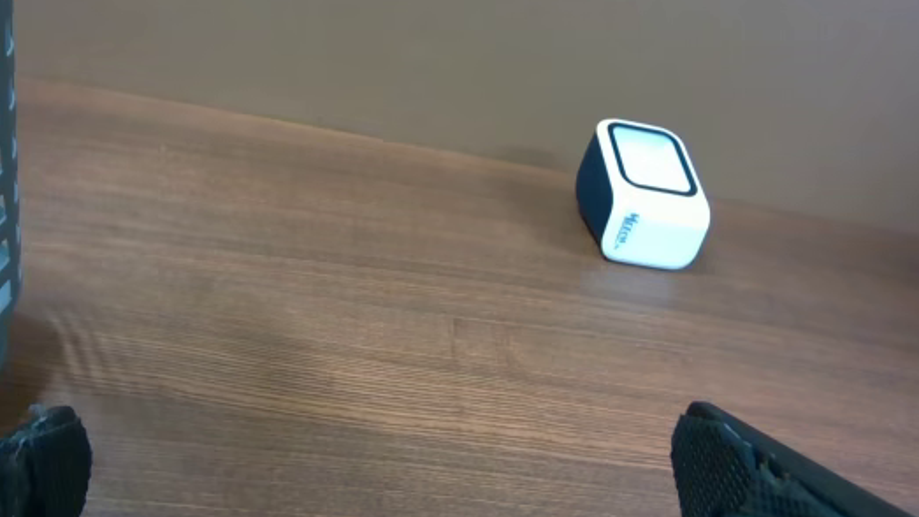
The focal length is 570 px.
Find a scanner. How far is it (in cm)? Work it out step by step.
Position in the image: (644, 196)
Endpoints: (577, 184), (709, 206)
Apparent span = √((709 - 577)² + (206 - 184)²) = 134 px
Real span ≈ 11.4 cm
Depth = focal length · real span / apparent span = 570 · 11.4 / 134 = 48.5 cm
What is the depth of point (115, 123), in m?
0.537
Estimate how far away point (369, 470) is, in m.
0.284
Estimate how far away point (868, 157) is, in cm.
62.6
